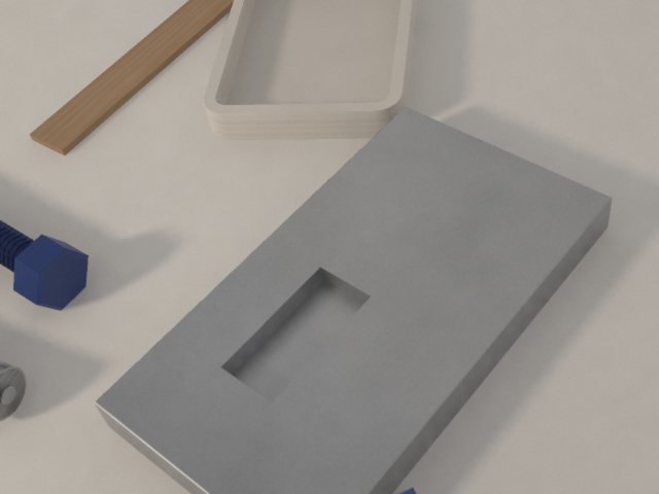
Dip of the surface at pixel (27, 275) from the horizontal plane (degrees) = 60
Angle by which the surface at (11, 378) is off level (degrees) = 90
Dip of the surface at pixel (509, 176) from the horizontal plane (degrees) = 0
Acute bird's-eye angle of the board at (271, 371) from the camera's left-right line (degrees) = 50
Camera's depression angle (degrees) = 49
